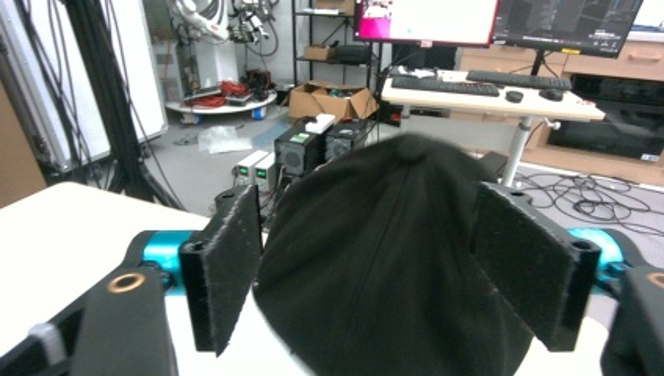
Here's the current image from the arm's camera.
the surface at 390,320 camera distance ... 19.5 cm.
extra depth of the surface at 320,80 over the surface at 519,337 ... 299.3 cm.
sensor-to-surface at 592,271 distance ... 6.8 cm.
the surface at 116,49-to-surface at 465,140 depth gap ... 59.0 cm.
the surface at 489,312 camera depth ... 18.7 cm.
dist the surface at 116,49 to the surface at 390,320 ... 141.7 cm.
